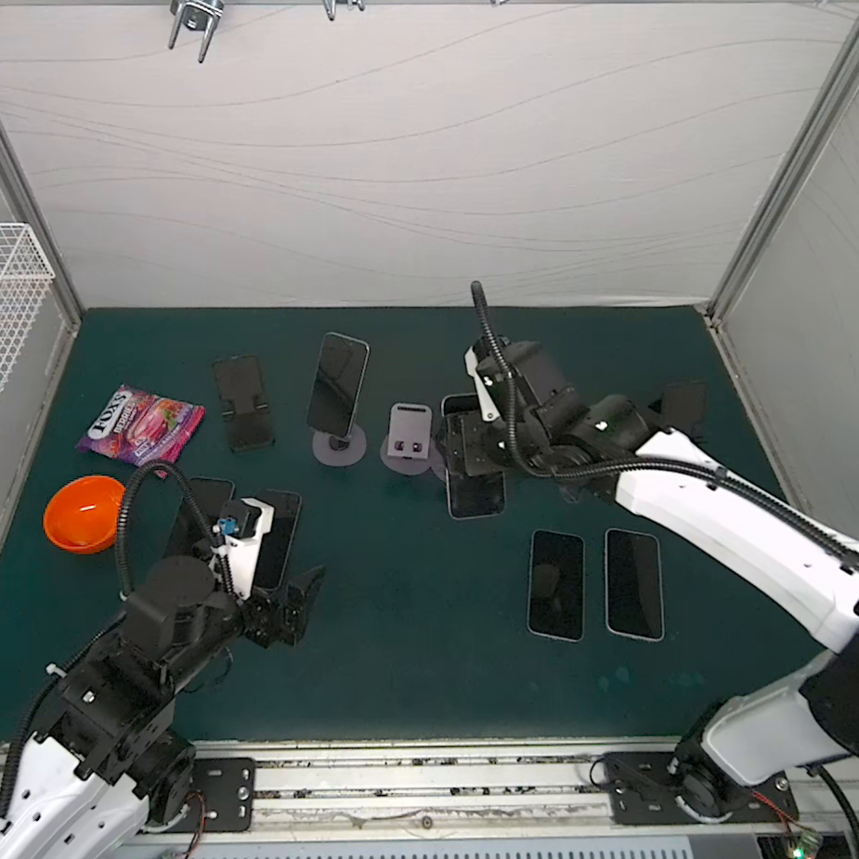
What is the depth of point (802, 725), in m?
0.530
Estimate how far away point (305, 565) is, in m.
0.923
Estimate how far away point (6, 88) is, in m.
0.947
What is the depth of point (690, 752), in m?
0.673
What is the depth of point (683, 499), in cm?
51.2
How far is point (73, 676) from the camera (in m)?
0.572
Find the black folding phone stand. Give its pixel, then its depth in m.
(240, 381), 1.022 m
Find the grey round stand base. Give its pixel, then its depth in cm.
(332, 449), 105.4 cm
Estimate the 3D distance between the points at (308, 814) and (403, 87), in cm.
90.5
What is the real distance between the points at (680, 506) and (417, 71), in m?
0.675
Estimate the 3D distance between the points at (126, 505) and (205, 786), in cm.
41.2
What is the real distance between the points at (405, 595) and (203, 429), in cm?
41.6
